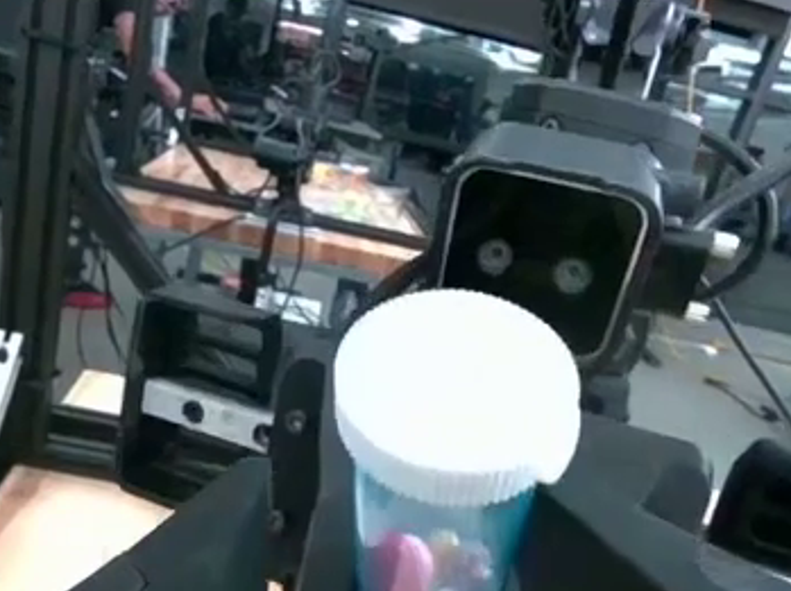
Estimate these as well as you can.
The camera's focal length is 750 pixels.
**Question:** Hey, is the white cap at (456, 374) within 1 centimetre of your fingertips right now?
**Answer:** no

